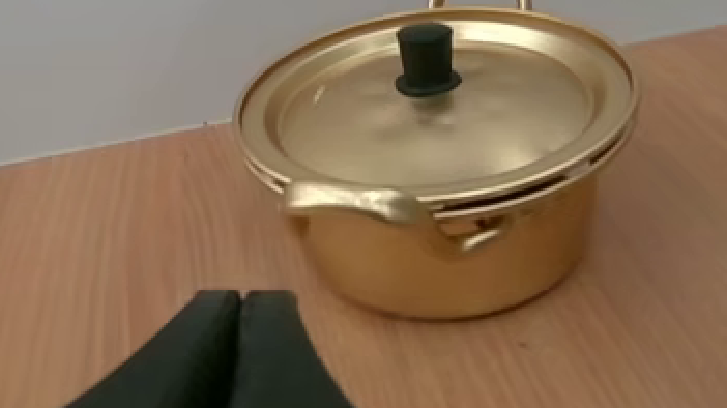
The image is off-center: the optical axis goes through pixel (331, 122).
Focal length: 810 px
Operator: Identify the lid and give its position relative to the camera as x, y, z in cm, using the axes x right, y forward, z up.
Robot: (4.7, 32.7, 0.7)
